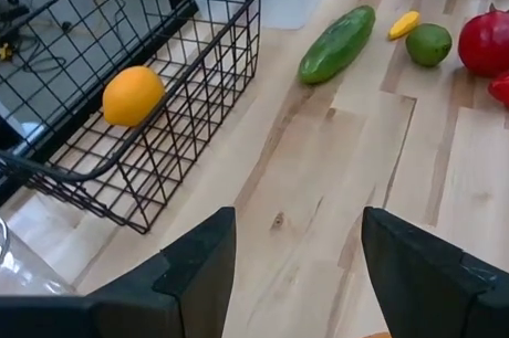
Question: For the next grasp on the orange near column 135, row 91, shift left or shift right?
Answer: left

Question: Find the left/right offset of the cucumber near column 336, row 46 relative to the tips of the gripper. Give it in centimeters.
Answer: right by 7.1 centimeters

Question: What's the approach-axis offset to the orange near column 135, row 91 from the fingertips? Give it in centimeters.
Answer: 29.2 centimeters

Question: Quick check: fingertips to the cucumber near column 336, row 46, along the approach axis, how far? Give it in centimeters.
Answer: 34.8 centimeters

